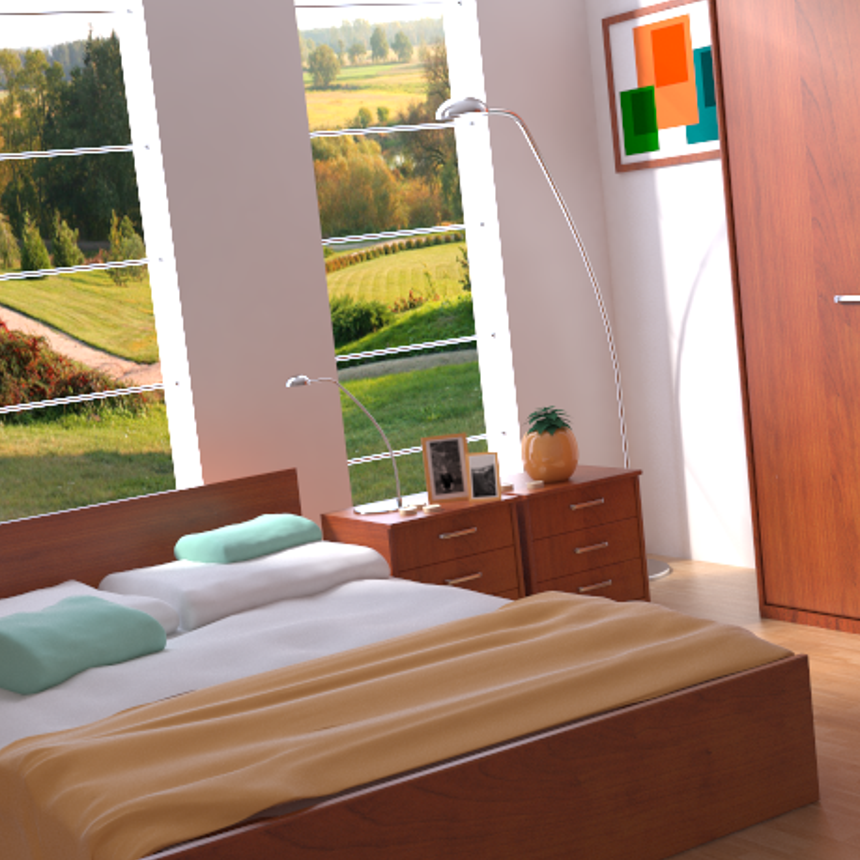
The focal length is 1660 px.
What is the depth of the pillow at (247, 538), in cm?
453.3
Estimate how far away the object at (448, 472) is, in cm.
478.0
